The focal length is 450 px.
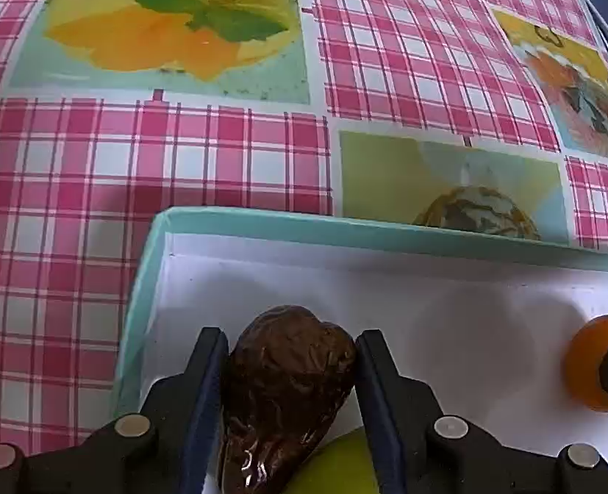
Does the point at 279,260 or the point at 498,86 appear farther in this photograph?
the point at 498,86

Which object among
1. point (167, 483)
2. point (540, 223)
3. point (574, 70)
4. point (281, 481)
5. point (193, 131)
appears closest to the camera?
point (167, 483)

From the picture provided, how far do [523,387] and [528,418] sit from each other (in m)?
0.01

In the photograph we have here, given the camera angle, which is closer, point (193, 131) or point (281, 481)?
point (281, 481)

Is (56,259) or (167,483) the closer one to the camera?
(167,483)

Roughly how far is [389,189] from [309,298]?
0.165 ft

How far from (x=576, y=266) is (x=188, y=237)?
0.14m

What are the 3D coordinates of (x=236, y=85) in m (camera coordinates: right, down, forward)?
(-0.024, -0.058, 0.155)

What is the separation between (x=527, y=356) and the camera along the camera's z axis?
156 mm

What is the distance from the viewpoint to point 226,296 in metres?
0.13

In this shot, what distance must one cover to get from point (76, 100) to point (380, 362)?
0.420 ft

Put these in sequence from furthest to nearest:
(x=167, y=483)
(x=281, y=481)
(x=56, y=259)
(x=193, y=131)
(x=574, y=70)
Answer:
(x=574, y=70) → (x=193, y=131) → (x=56, y=259) → (x=281, y=481) → (x=167, y=483)

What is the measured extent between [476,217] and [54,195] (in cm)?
15.2

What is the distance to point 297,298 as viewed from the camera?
138mm

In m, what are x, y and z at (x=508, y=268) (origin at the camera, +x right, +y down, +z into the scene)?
(0.075, 0.009, 0.154)

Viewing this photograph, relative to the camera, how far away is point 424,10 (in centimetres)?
21.3

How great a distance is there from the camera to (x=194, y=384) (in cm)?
9.2

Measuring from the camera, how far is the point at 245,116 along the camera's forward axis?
151 millimetres

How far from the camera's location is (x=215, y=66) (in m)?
0.16

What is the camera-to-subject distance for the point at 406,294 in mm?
149

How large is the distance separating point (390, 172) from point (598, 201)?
12.2 cm

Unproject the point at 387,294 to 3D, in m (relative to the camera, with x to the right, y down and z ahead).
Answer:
(0.028, 0.016, 0.147)

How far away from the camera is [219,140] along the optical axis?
0.478ft
